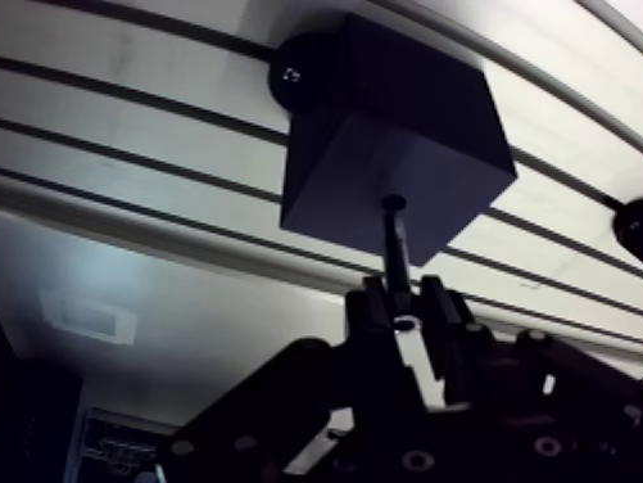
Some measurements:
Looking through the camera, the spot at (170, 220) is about 33cm away.
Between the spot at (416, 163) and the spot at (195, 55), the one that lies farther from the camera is the spot at (195, 55).
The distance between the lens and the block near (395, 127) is 17cm.
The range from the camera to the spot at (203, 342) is 47cm.
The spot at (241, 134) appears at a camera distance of 27cm.
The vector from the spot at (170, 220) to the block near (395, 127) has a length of 21cm.
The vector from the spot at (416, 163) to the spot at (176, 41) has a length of 13cm.
